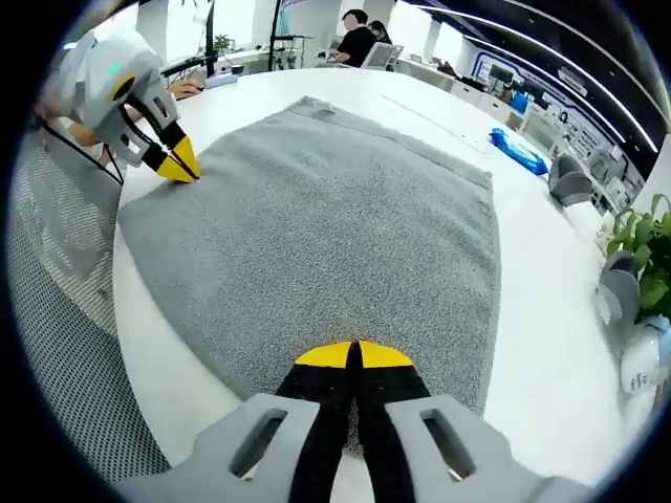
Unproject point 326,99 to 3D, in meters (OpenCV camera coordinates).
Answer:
(-0.043, -0.302, 0.385)

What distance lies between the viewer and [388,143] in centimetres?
27.8

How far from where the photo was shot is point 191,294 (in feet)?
0.405

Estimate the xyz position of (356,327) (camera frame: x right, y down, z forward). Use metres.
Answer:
(0.006, 0.050, 0.129)

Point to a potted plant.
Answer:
(645, 252)

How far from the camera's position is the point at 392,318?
5.33 inches

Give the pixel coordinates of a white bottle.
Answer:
(640,367)

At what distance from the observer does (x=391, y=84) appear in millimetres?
616

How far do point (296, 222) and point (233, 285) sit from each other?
0.069 m

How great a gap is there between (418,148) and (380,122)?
0.318 feet

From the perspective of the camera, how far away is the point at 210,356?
10.3 cm

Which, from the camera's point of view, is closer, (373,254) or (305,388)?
(305,388)

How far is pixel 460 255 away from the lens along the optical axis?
6.92 inches

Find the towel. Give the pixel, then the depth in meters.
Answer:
(336, 220), 0.178 meters

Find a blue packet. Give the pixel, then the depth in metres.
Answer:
(517, 150), 0.383 metres

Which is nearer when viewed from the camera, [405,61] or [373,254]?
[373,254]

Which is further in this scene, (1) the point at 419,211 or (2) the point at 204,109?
(2) the point at 204,109

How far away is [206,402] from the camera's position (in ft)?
0.278

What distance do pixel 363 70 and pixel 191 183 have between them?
3.098 feet

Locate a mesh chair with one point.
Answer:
(63,262)

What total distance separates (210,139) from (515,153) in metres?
0.611

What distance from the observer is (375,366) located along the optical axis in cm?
8.5
